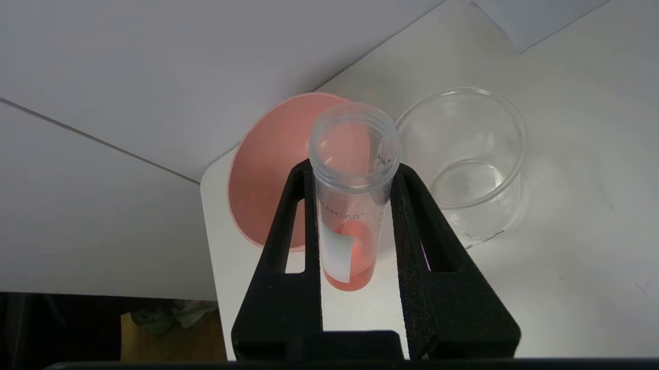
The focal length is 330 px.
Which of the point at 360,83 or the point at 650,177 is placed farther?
the point at 360,83

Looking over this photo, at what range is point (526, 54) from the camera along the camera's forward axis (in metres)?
0.304

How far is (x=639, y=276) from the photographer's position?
21.8 centimetres

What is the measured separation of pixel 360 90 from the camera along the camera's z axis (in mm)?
382

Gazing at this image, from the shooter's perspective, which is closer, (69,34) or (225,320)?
(69,34)

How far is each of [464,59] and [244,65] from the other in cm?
22.7

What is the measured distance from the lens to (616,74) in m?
0.263

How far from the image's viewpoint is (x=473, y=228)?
10.80 inches

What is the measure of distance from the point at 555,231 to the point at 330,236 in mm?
204

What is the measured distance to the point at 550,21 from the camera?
11.81 inches

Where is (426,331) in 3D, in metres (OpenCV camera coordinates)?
(0.021, 0.032, 0.070)

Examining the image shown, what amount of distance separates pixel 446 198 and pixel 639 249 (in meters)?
0.131

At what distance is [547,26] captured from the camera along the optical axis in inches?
11.80

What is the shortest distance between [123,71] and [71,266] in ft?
1.352

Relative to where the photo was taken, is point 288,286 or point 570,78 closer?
point 288,286

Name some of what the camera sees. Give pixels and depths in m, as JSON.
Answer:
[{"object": "red tube", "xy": [349, 205], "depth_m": 0.118}]

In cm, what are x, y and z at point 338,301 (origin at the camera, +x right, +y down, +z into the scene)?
(1.1, 11.2, 31.0)

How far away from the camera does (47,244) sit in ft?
1.566
